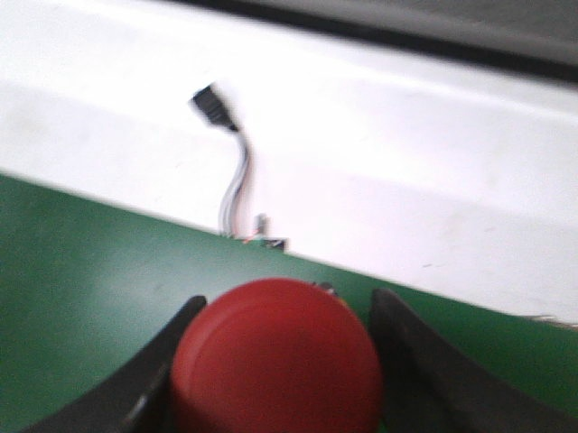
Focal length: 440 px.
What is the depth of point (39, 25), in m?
0.375
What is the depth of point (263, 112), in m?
0.338
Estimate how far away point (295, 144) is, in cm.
32.9
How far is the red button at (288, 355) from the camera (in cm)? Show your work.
Actual span ≈ 3.6 cm
Edges: (174, 355), (377, 355)
Apparent span = 377 − 174 = 203 px
Distance from the camera = focal length × actual span / apparent span = 440 × 3.6 / 203 = 7.8 cm
